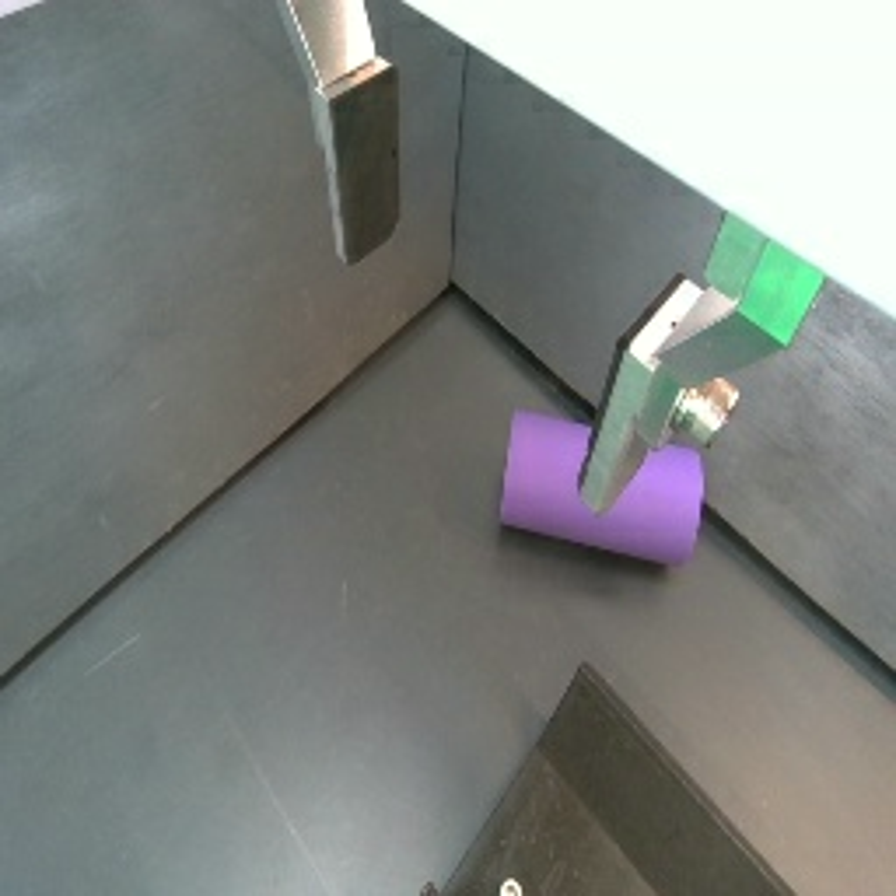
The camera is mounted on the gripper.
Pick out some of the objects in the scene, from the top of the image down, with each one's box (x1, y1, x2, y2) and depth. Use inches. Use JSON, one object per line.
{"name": "purple cylinder", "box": [500, 413, 704, 564], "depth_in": 11.0}
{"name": "black metal tray", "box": [441, 665, 791, 896], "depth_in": 9.7}

